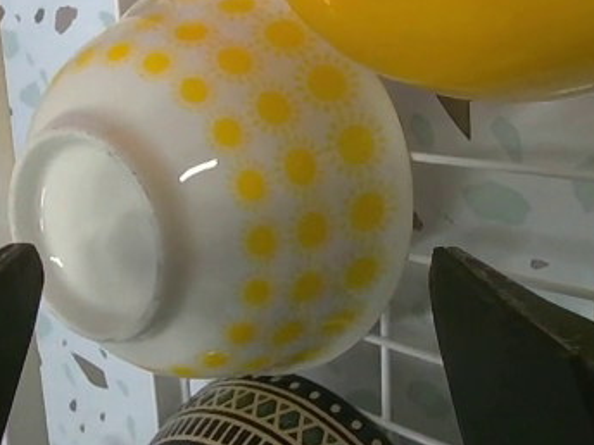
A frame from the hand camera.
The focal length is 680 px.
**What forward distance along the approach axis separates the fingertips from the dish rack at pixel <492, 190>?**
4.5 centimeters along the approach axis.

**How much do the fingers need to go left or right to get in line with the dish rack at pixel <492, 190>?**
7.5 centimeters to the right, roughly.

